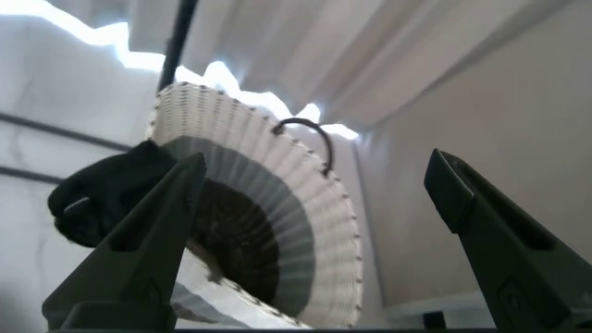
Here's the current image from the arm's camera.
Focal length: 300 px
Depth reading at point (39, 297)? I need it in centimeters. 64.1 centimetres
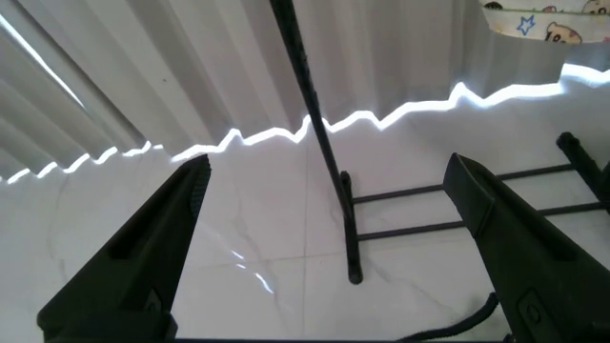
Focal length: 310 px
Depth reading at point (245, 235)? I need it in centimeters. 106.4 centimetres
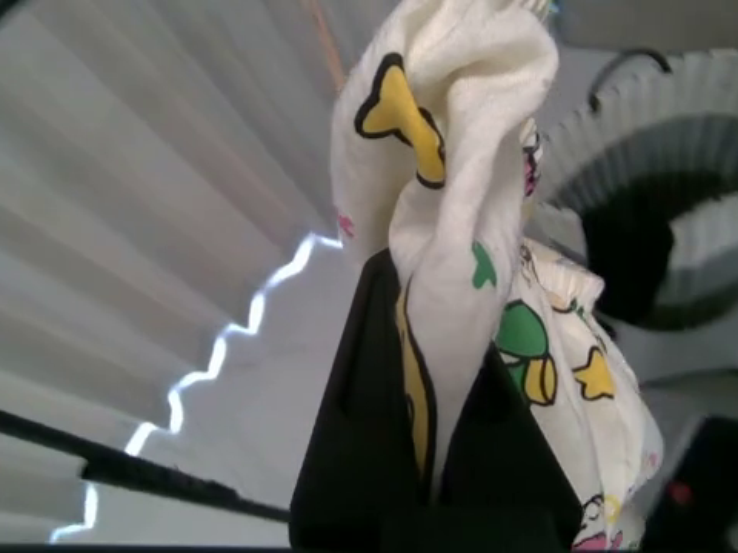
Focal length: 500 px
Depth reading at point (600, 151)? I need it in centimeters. 107.7 centimetres
